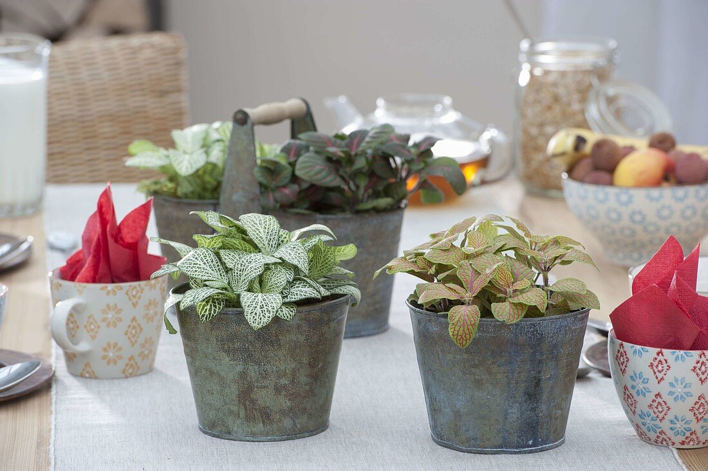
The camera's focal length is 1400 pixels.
<question>How far is the spot at (292, 150) located from the weathered zinc pot located at (500, 381)? Round it.</question>
<answer>0.4 m.</answer>
<question>How far is the patterned ceramic cup located at (107, 325) located from the glass storage jar located at (555, 100)? Round it.</question>
<answer>0.8 m.</answer>
<question>How far is the spot at (644, 230) located from the glass teapot located at (436, 123)? Round it.</question>
<answer>0.4 m.</answer>
<question>How far is the spot at (405, 376) located from the spot at (632, 358)? Round it.</question>
<answer>0.2 m.</answer>
<question>Which one is closer up, the weathered zinc pot located at (500, 381) or the glass storage jar?</question>
<answer>The weathered zinc pot.</answer>
<question>What's the distance from my viewpoint to the glass teapot? Round it.</question>
<answer>1.8 m.</answer>
